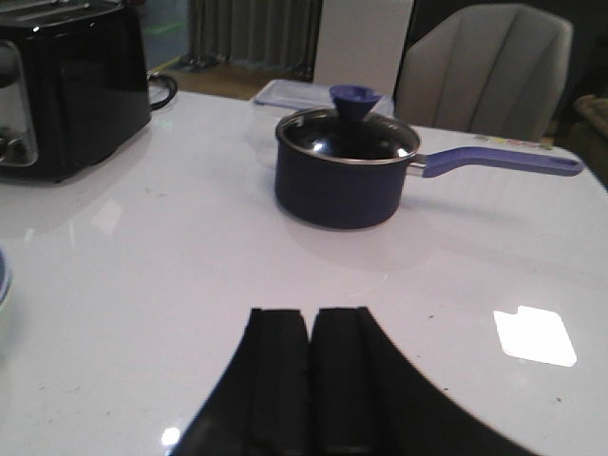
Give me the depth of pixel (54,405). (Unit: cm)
31.7 cm
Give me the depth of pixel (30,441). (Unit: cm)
29.4 cm
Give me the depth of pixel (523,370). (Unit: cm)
38.7 cm
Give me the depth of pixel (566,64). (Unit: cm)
128.7 cm
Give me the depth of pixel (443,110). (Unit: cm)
156.3 cm
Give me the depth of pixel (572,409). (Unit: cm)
35.7 cm
